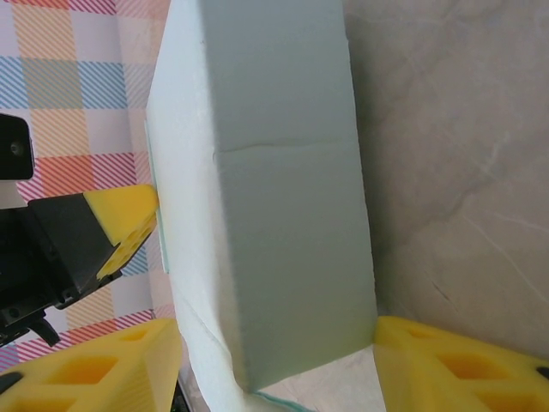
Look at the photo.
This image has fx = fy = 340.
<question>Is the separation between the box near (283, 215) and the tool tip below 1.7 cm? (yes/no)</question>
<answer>no</answer>
